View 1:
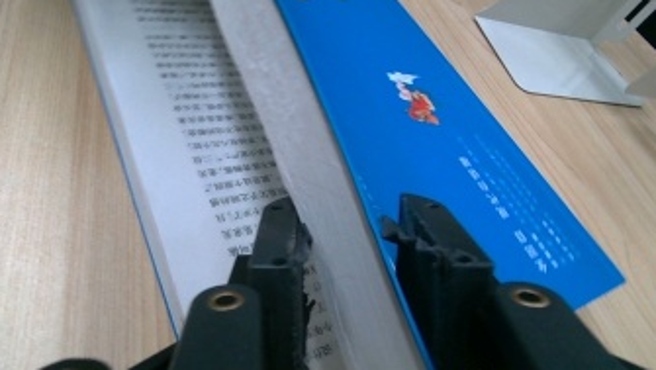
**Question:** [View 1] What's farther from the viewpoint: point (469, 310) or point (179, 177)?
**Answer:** I'd go with point (179, 177).

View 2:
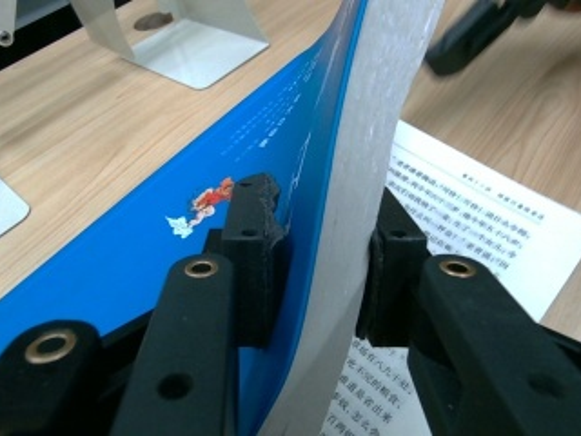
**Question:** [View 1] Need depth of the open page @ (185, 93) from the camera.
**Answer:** The open page @ (185, 93) sits about 7.1 in away.

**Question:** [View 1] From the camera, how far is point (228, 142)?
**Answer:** About 6.8 in.

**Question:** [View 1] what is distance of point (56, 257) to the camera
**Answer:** The depth is 5.3 in.

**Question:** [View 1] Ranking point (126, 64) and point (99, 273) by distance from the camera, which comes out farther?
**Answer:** That's point (126, 64).

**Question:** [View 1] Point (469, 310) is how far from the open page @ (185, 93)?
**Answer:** Straight line: 5.9 in.

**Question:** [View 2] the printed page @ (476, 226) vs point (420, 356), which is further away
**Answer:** The printed page @ (476, 226) is further away.

